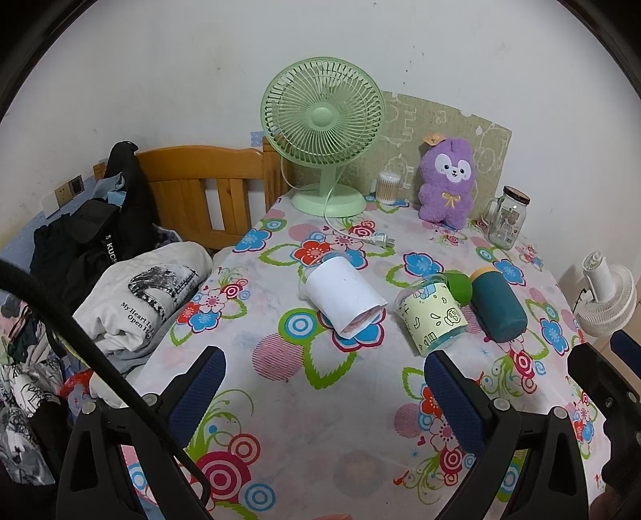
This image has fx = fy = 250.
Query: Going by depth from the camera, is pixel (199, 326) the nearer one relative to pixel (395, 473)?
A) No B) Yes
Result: A
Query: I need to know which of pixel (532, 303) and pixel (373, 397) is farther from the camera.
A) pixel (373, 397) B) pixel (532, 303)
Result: B
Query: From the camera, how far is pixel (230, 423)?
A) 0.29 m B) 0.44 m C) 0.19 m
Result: C
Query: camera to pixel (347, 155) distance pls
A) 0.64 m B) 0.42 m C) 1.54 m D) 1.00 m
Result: B
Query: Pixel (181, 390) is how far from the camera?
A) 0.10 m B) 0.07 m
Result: B
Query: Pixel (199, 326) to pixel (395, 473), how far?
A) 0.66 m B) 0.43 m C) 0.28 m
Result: C
